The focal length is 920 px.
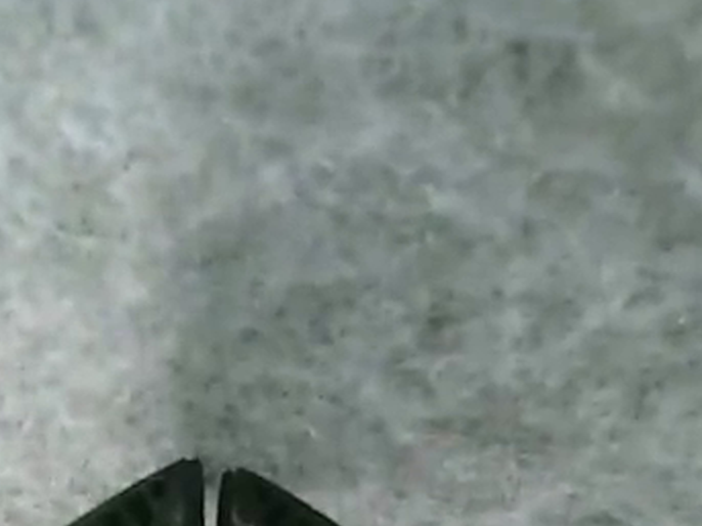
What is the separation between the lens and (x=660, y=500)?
0.399 feet

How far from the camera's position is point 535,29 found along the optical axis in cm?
9.5

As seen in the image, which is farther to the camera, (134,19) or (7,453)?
(7,453)

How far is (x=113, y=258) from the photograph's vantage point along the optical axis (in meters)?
0.105

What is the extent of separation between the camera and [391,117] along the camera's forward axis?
0.099 m

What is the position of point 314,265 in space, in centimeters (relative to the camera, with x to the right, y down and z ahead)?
(-0.4, 0.0, 10.6)

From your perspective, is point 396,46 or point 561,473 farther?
point 561,473

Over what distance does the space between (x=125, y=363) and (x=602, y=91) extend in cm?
6.2

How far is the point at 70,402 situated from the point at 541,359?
5.9 centimetres

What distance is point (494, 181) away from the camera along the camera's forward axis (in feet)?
0.334

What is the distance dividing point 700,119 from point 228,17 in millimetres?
49

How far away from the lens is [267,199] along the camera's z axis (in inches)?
4.03

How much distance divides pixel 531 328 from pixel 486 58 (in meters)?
0.032

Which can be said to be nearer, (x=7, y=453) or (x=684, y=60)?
(x=684, y=60)

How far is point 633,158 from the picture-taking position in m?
0.101

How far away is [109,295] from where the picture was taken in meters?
0.108

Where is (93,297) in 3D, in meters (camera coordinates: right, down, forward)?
(-0.031, 0.004, 0.108)

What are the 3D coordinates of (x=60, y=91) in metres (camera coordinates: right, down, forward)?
(-0.030, -0.018, 0.097)

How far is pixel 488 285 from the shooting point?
10.7 centimetres

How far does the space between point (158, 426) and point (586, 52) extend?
6.7cm

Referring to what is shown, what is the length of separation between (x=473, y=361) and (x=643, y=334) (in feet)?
0.064
